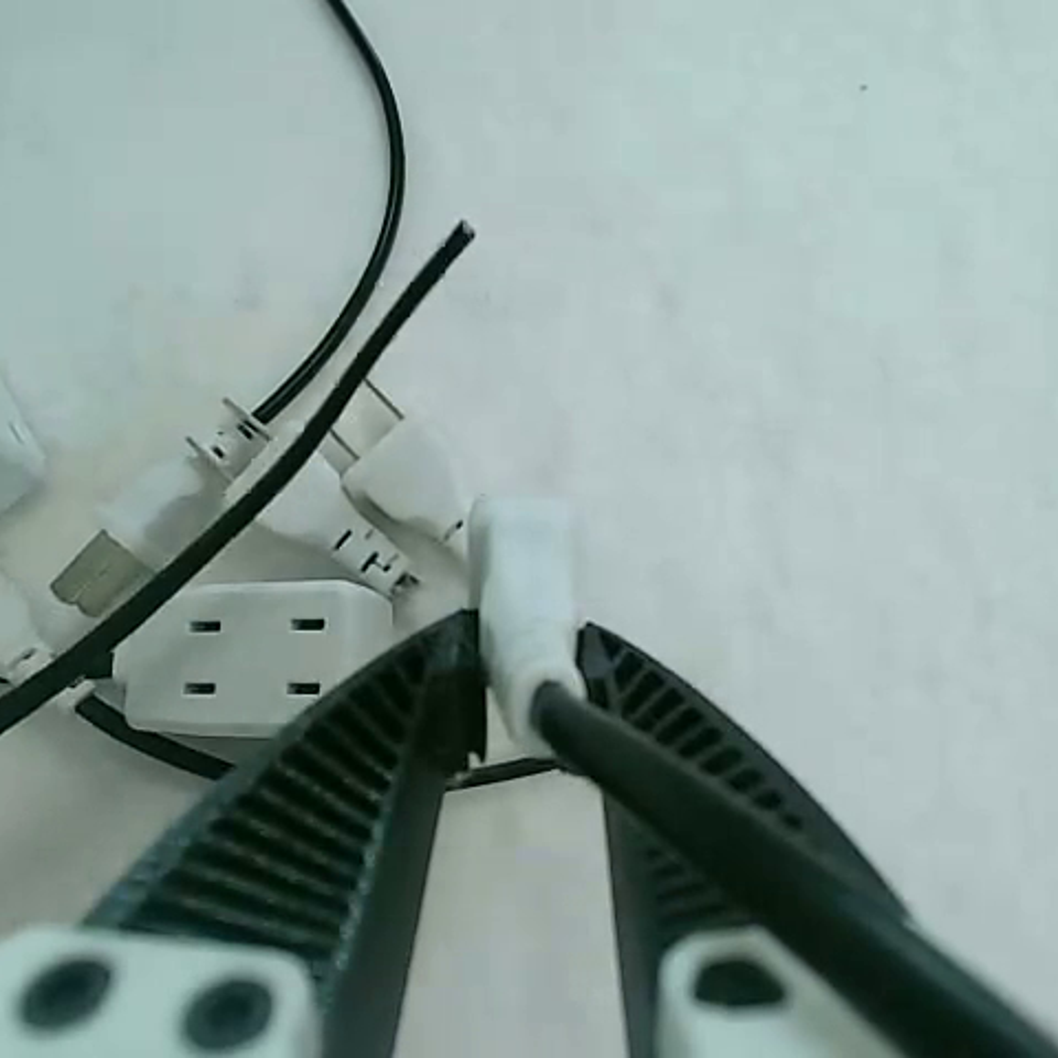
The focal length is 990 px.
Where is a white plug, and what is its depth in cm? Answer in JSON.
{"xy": [521, 580], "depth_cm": 12.7}
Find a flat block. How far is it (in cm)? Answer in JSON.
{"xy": [254, 655], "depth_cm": 18.6}
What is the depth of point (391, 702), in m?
0.113
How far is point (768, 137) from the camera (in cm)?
22.1
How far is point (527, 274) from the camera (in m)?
0.221
